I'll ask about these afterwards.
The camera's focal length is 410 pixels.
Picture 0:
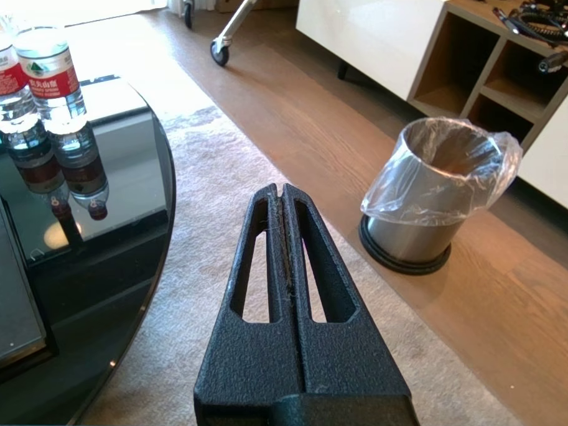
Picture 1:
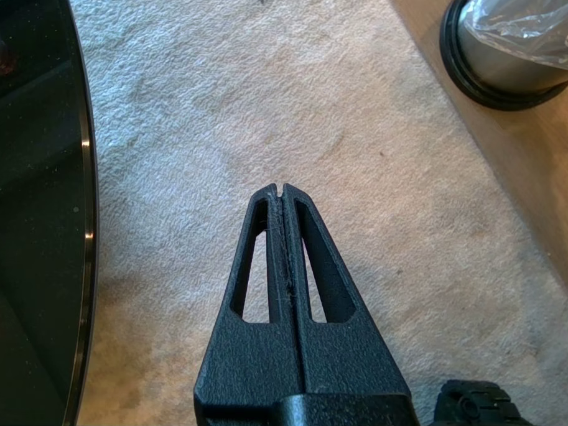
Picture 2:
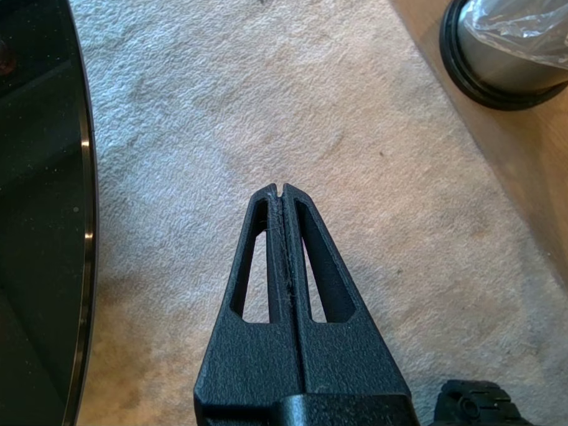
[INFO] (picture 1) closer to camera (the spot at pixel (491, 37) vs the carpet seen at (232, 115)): spot at pixel (491, 37)
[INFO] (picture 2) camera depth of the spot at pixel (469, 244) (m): 0.68
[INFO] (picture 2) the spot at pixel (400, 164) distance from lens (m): 0.68
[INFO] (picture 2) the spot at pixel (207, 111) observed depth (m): 0.65
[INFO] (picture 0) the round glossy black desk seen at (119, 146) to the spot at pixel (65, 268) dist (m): 0.20
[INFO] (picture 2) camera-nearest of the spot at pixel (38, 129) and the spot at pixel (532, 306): spot at pixel (38, 129)
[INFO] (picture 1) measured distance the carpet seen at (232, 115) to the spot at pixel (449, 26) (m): 0.38
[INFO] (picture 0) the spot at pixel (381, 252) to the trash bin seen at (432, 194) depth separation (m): 0.21
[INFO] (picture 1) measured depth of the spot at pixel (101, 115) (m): 0.63
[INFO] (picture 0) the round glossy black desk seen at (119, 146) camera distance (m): 0.53
